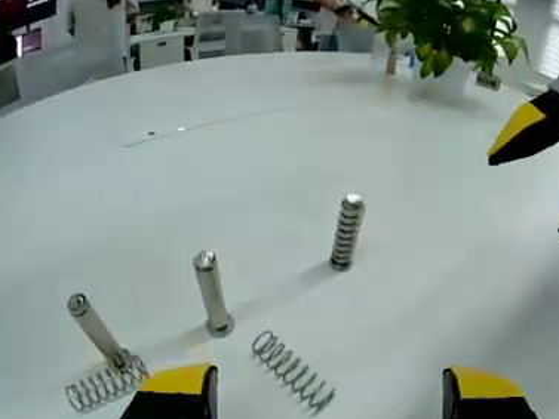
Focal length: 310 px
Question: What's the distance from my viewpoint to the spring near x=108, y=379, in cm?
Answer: 14.5cm

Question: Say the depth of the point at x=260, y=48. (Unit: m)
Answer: 2.578m

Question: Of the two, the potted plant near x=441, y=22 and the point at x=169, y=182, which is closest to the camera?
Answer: The point at x=169, y=182

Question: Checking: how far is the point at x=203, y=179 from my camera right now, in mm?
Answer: 321mm

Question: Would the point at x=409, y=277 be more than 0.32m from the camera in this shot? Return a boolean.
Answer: False

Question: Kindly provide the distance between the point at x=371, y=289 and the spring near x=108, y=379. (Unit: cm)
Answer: 18.4cm

